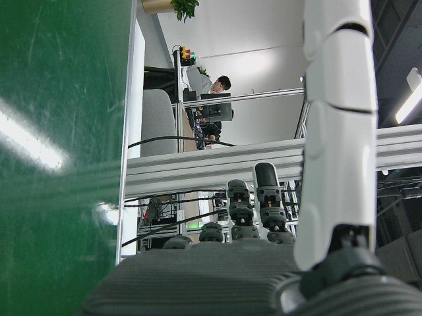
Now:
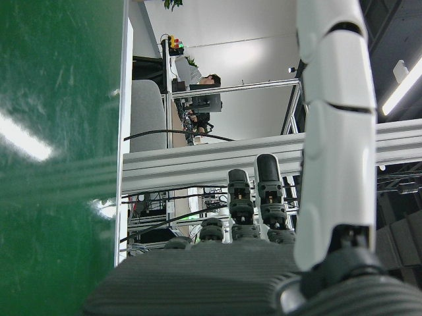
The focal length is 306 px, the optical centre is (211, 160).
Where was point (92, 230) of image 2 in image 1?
[95, 233]
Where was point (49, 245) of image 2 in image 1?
[52, 244]
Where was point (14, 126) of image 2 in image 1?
[20, 130]
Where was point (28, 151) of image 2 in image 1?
[32, 154]
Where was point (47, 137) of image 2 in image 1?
[53, 141]
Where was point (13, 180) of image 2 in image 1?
[18, 180]
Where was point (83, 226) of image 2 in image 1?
[86, 227]
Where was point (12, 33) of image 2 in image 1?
[21, 45]
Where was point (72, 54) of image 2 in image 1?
[78, 65]
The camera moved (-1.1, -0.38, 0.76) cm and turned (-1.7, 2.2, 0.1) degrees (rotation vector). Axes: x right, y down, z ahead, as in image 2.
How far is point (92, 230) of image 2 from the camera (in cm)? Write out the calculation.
Match in image 1: (95, 233)
Lens distortion: small
Without the rotation = (95, 233) rotated by (1.7, -2.2, -0.1) degrees = (82, 225)
Disparity in x = 82 - 92 = -10 px
Pixels from centre = 82 - 211 = -129 px
Depth = (focal length × move right - pixels from centre × move ahead) / disparity = (306 × (-1.1) - (-129) × 0.76) / (-10) = (-336.6 - (-98.04)) / (-10) = -238.56 / (-10) = 23.9 cm
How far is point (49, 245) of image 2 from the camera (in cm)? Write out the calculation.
Match in image 1: (52, 244)
Lens distortion: small
Without the rotation = (52, 244) rotated by (1.7, -2.2, -0.1) degrees = (38, 236)
Disparity in x = 38 - 49 = -11 px
Pixels from centre = 38 - 211 = -173 px
Depth = (focal length × move right - pixels from centre × move ahead) / disparity = (306 × (-1.1) - (-173) × 0.76) / (-11) = (-336.6 - (-131.48)) / (-11) = -205.12 / (-11) = 18.6 cm
